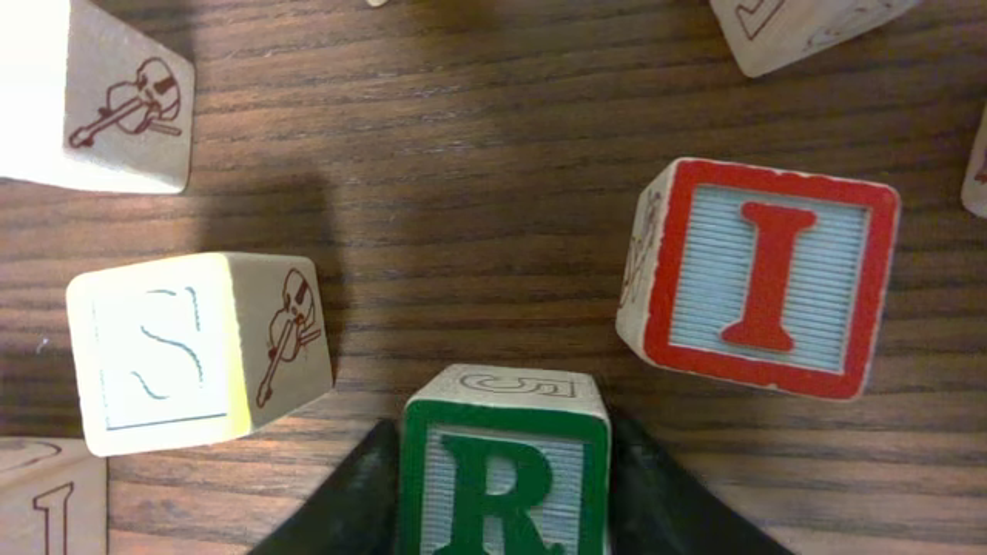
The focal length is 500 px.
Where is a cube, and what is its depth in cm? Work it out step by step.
Pixel: (505, 447)
Edge pixels: (401, 460), (608, 460)
Span in pixels = 608 - 401 = 207 px
True span ≈ 3.0 cm
Distance = focal length · true span / span in pixels = 500 · 3.0 / 207 = 7.2 cm
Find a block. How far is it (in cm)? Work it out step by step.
Pixel: (759, 256)
Edge pixels: (737, 381), (775, 170)
Span in pixels = √((775 - 737)² + (381 - 170)²) = 214 px
True span ≈ 2.9 cm
Distance = focal length · true span / span in pixels = 500 · 2.9 / 214 = 6.8 cm
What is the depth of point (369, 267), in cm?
10.6
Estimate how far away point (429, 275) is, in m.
0.104
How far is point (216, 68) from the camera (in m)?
0.112
